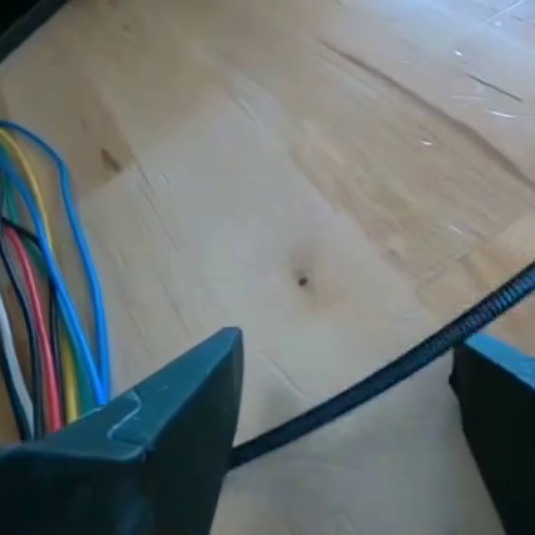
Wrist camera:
alignment offset from the tool axis to the strap at pixel 375,384 - 0.5 cm right, then 0.4 cm down
